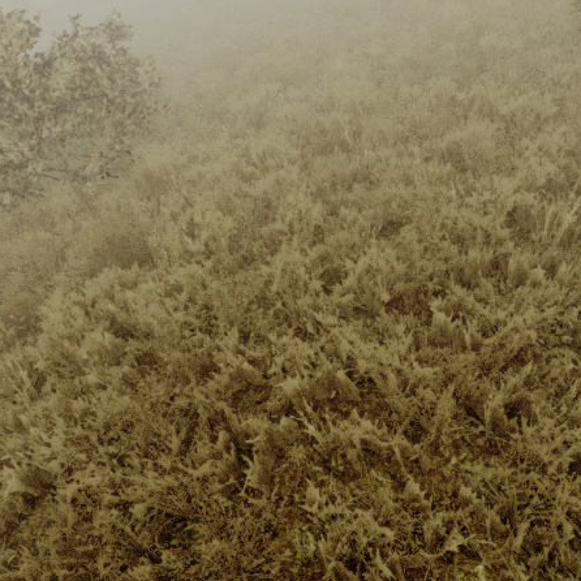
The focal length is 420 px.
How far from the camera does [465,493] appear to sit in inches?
103

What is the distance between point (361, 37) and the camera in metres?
8.58

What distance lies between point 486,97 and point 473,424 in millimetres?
4241

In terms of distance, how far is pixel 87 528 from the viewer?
2.63m

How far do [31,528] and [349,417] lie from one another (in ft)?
8.09

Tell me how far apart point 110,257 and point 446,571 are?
4192mm

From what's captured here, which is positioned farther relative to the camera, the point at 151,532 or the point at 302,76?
the point at 302,76

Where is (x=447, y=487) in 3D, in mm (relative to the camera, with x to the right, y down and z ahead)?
(944, 1204, 2790)

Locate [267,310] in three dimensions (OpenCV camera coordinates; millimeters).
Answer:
(-246, 188, 4131)

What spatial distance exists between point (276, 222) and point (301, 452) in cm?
248

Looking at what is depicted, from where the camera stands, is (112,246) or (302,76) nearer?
(112,246)

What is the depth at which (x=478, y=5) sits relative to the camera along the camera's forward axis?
823cm

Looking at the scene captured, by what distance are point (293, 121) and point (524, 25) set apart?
4266mm

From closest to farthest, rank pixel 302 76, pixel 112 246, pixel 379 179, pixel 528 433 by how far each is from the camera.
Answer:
pixel 528 433 < pixel 112 246 < pixel 379 179 < pixel 302 76

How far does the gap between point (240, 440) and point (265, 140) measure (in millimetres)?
4196

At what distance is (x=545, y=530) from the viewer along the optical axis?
2358 mm

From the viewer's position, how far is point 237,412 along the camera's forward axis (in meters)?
3.39

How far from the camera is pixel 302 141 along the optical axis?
20.4ft

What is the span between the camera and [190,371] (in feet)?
11.2

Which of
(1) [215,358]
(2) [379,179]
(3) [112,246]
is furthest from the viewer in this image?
(2) [379,179]

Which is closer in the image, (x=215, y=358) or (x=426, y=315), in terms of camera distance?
(x=215, y=358)

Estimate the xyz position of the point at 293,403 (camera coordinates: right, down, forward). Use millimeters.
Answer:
(4, 821, 3161)

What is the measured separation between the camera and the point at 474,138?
4.76m
